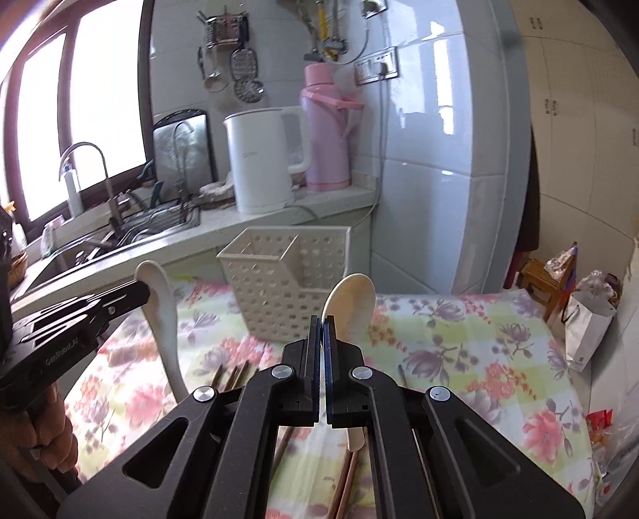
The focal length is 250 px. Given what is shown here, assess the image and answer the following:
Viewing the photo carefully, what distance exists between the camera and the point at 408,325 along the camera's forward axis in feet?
1.17

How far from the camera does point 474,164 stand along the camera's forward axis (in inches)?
15.19

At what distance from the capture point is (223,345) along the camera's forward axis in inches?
13.58

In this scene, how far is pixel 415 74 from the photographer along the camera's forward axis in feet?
1.31

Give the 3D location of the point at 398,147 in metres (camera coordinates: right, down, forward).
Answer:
(0.194, -0.290, 0.546)

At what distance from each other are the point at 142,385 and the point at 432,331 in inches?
17.85

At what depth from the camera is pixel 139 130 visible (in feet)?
2.59

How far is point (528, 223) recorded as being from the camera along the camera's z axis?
20.28 inches

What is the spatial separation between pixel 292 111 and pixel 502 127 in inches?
19.84

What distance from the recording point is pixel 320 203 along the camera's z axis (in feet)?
2.00

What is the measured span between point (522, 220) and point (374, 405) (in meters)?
0.72

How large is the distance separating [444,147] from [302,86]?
0.65 meters

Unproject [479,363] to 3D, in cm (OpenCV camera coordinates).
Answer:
(22.0, 13.8, 27.1)

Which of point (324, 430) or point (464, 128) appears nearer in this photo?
point (324, 430)

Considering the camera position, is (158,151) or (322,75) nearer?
(322,75)

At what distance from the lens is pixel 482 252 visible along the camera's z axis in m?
0.54

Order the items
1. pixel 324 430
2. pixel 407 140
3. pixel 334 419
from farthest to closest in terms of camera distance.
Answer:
pixel 407 140 > pixel 324 430 > pixel 334 419

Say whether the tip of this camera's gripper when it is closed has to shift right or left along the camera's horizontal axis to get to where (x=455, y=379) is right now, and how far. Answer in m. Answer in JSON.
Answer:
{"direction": "right", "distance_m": 0.173}

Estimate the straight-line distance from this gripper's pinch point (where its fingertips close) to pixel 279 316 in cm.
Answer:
19.7

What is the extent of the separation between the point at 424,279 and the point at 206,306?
525mm

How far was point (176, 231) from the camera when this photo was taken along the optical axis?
21.13 inches

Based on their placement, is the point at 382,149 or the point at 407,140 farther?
the point at 382,149

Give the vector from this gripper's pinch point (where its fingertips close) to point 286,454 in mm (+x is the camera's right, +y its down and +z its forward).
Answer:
(-37, 166, 73)

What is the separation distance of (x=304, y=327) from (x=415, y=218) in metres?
0.42

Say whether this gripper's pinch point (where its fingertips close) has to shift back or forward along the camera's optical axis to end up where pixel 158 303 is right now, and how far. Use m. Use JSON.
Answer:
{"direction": "forward", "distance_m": 0.037}

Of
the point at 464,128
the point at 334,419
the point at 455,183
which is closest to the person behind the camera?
the point at 334,419

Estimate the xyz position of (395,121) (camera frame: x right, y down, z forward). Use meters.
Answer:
(0.184, -0.353, 0.519)
